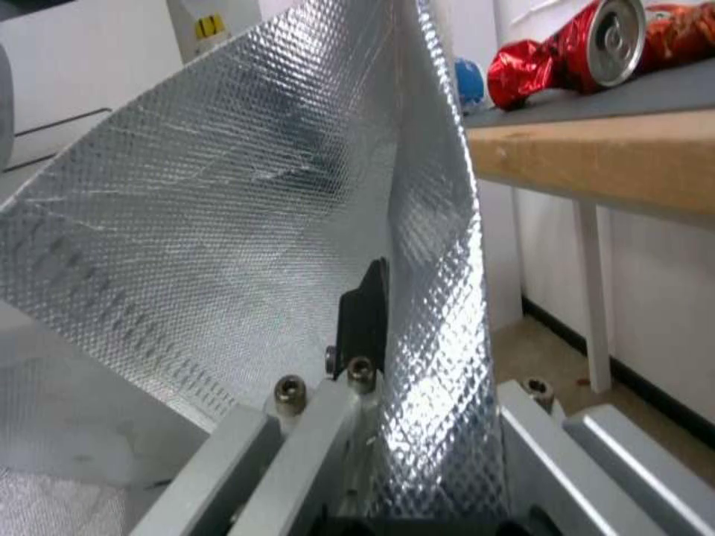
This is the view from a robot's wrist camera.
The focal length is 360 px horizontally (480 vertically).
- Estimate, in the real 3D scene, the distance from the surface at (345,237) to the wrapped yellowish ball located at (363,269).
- This photo doesn't show any wrapped yellowish ball.
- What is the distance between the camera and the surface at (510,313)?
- ~149.6 cm
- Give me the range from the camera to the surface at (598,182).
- ~17.3 cm
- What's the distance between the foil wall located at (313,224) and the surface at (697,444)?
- ~116.4 cm
